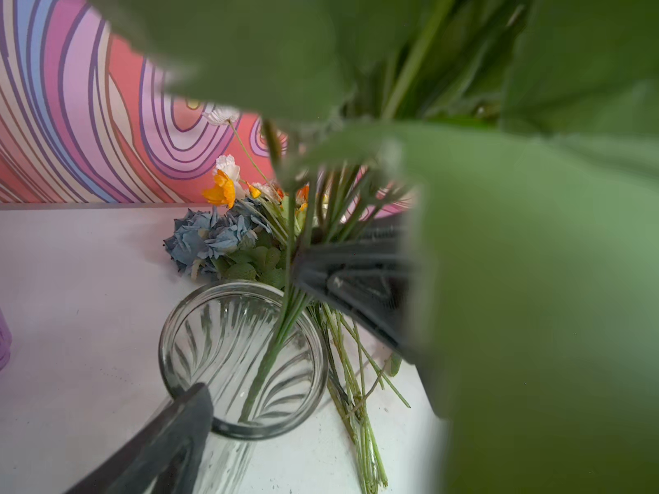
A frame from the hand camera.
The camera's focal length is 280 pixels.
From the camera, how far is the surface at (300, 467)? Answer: 13.2 inches
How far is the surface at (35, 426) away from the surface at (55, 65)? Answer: 15.5 inches
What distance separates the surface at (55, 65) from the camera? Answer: 14.7 inches
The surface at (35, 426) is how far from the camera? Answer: 10.2 inches
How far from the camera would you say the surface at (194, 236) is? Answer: 16.4 inches
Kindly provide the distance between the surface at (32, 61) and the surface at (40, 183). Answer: 6.3 inches
